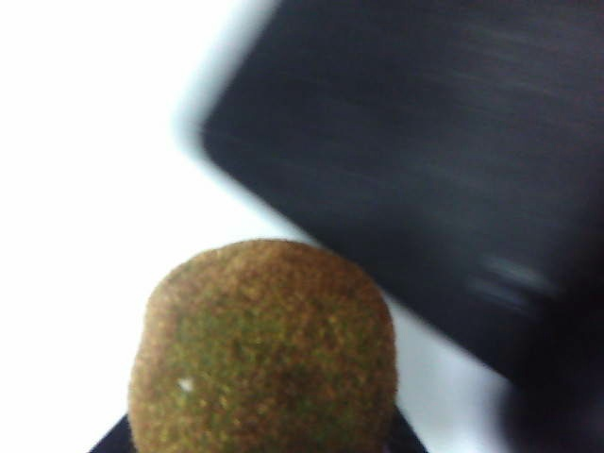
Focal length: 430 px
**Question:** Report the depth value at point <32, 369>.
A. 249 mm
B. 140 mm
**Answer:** B. 140 mm

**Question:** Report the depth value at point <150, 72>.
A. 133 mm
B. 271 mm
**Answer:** A. 133 mm

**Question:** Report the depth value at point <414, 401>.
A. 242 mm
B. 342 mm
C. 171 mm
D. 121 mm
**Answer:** D. 121 mm

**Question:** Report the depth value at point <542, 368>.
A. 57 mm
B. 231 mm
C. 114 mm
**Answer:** C. 114 mm

